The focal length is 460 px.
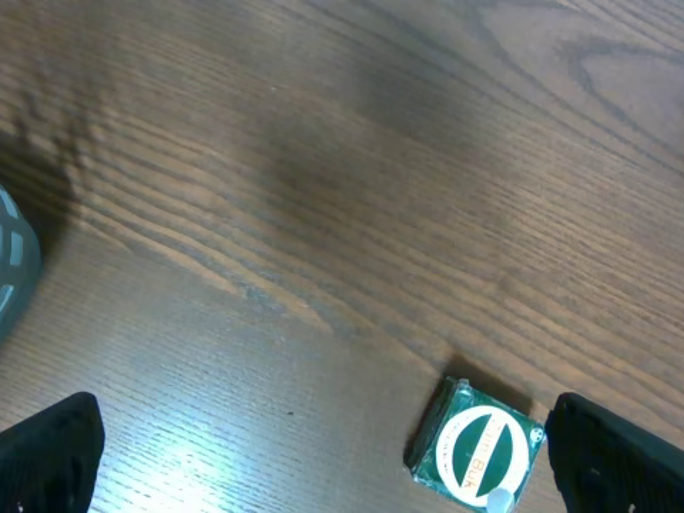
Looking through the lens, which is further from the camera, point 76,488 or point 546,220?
point 546,220

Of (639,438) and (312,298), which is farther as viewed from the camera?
(312,298)

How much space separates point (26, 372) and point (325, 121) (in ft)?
0.80

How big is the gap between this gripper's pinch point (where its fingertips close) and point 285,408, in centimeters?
19.9

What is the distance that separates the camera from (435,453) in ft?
0.88

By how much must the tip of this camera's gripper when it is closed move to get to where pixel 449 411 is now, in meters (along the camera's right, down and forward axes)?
(0.068, 0.056, 0.177)

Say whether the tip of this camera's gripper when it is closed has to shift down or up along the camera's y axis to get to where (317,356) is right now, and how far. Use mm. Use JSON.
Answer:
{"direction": "down", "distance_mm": 29}

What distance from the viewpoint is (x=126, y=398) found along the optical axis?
27.0cm

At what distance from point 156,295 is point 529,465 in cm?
24.5

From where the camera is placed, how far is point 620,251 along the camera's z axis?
33.0 cm

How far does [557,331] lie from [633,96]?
7.34 inches

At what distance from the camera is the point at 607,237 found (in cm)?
33.0

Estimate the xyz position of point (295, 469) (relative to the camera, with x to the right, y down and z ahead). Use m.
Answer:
(-0.028, 0.129, 0.278)

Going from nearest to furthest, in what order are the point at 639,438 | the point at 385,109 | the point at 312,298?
the point at 639,438 < the point at 312,298 < the point at 385,109

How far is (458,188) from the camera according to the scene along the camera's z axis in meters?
0.32

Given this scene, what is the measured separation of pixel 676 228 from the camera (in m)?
0.34

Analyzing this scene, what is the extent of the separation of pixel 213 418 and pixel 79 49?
0.26 m

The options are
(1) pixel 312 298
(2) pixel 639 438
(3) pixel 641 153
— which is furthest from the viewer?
(3) pixel 641 153

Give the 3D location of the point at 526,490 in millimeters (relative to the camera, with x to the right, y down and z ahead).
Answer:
(117, 149, 296)

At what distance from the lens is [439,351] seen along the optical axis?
302mm

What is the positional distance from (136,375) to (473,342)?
0.21 m

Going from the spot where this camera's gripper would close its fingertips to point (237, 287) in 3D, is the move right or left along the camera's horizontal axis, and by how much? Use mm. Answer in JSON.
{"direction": "left", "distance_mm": 61}

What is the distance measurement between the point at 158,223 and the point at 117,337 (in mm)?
74

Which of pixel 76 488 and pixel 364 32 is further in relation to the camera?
pixel 364 32

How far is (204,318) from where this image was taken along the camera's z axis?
0.28 m

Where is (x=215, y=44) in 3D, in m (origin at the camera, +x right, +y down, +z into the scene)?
(-0.086, -0.144, 0.310)

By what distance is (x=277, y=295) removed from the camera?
292 mm
